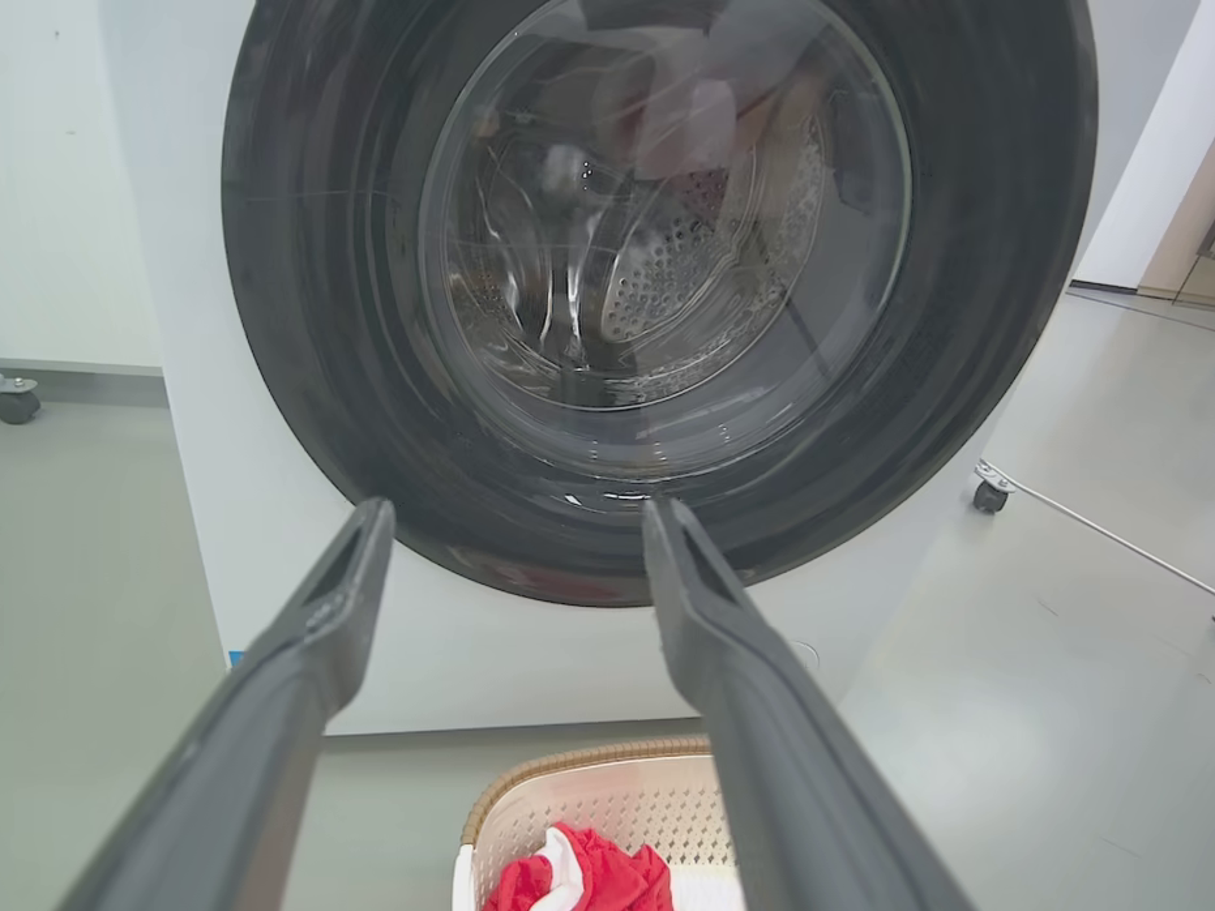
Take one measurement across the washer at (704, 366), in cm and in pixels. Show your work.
Actual span: about 55.2 cm
Opposite edges: (166, 366), (1021, 366)
Apparent span = 1021 - 166 = 855 px
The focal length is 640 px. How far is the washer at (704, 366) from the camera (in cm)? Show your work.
Depth = focal length * actual span / apparent span = 640 * 55.2 / 855 = 41.3 cm
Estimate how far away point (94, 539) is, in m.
0.825
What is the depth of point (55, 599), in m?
0.729
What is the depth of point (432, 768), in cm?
60.7
